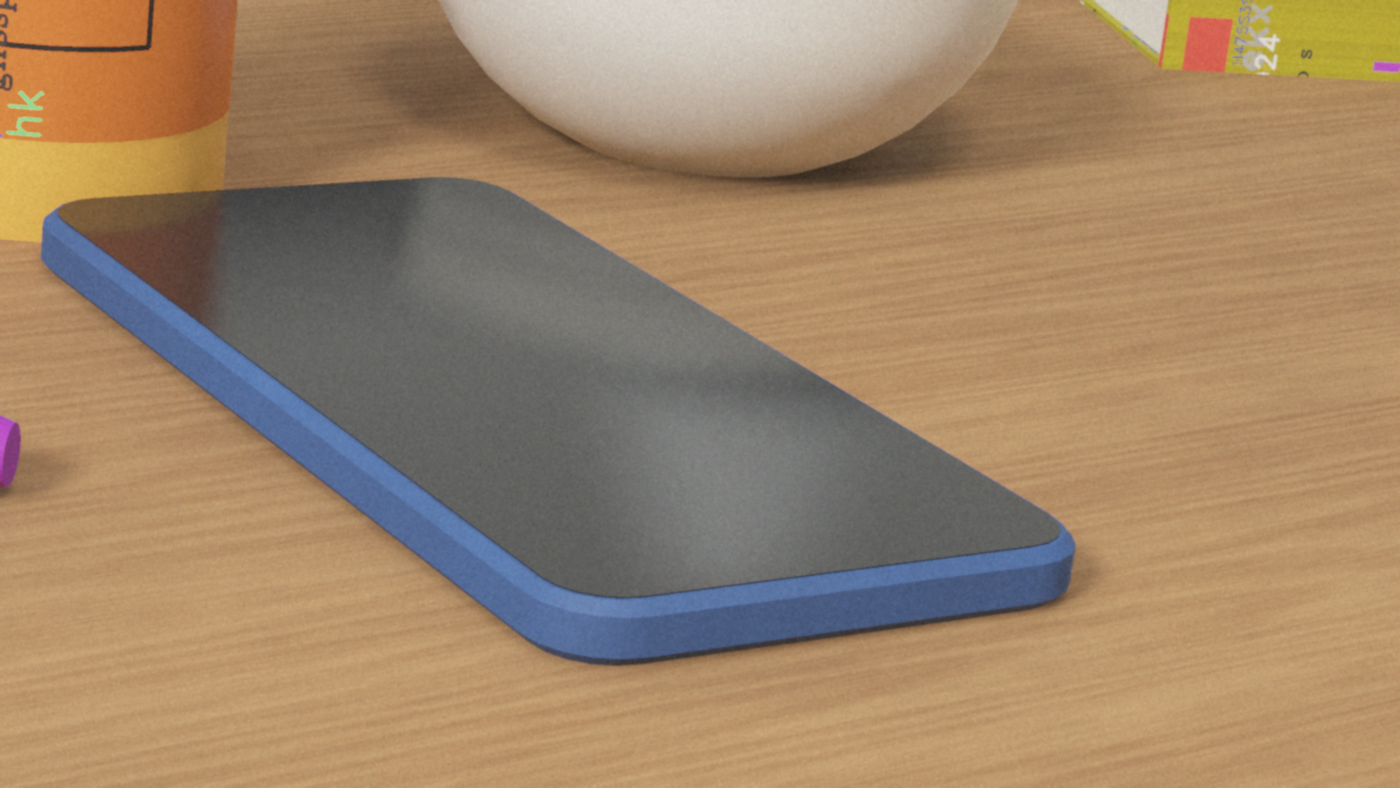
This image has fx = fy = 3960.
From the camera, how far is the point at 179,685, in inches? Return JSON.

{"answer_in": 16.8}

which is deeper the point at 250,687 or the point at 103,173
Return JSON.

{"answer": "point at 103,173"}

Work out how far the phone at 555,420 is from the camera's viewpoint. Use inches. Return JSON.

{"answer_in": 19.6}

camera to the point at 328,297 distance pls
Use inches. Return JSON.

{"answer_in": 21.0}

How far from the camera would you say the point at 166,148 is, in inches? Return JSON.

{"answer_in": 22.6}

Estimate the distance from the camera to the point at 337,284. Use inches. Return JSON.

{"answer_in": 21.2}

